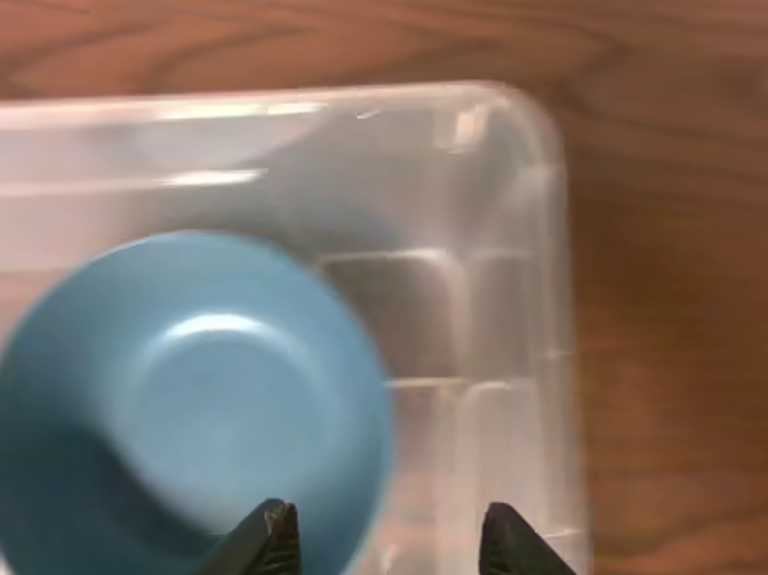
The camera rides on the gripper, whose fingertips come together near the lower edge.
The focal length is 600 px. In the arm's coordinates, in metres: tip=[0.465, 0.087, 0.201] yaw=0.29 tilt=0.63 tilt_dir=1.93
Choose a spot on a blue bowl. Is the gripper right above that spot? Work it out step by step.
Blue bowl: at (187, 400)
Where the gripper would land: (404, 483)
Offset right in the picture ≈ -0.110 m
Offset up in the picture ≈ 0.040 m
Picture right, in the arm's axes = (cos(yaw), sin(yaw)) = (cos(0.29), sin(0.29)) = (0.958, 0.286)
Picture up, in the arm's axes = (-sin(yaw), cos(yaw)) = (-0.286, 0.958)
Move = offset right × picture right + offset up × picture up = -0.110 × (0.958, 0.286) + 0.040 × (-0.286, 0.958) = (-0.117, 0.007) m
Goal = tip + move = (0.465, 0.087) + (-0.117, 0.007) = (0.348, 0.094) m
Distance to move = √((-0.117)² + 0.007²) = 0.117 m
Lined up (within 0.02 m)? 0.117 ≥ 0.02, so no
